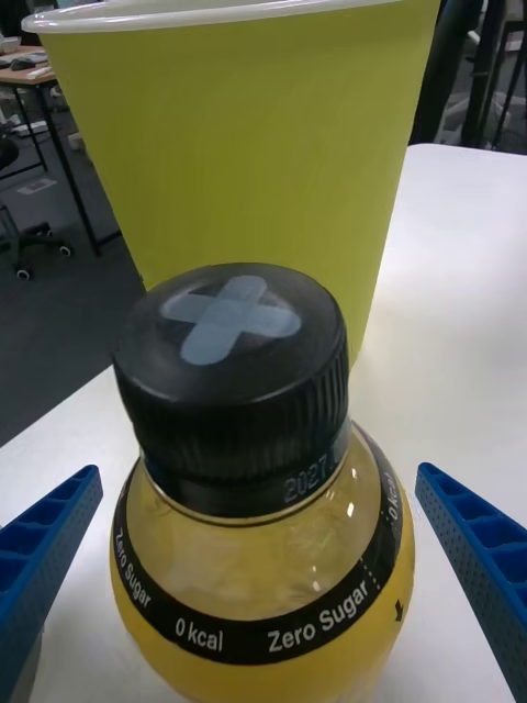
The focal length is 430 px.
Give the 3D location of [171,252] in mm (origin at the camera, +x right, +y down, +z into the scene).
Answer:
(-48, -54, 230)

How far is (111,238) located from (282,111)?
6.629ft

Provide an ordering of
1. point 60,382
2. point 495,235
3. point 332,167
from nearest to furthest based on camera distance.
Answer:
point 332,167, point 495,235, point 60,382

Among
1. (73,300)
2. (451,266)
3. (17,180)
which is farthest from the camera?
(17,180)

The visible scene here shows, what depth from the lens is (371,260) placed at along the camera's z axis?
0.858 ft

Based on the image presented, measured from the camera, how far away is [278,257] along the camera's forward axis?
8.62 inches

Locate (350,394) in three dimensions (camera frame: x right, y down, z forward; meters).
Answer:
(0.065, 0.030, 0.316)

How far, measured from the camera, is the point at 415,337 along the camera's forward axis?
1.168 feet

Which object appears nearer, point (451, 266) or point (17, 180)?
point (451, 266)

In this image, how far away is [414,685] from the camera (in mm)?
188

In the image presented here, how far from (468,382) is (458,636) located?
170mm

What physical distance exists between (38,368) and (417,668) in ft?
4.913

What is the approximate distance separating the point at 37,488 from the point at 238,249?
0.203 metres

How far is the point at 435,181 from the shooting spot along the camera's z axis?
585mm

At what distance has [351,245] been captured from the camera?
0.235 m

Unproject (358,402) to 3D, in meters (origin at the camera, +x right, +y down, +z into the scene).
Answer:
(0.069, 0.035, 0.310)

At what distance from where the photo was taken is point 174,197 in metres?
0.200

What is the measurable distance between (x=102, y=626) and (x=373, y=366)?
0.242 metres

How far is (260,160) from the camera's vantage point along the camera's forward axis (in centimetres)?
18.2

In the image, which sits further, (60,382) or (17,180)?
(17,180)

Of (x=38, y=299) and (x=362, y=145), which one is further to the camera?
(x=38, y=299)

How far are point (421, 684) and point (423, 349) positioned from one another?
0.734 feet

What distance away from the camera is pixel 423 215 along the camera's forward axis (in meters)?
0.514
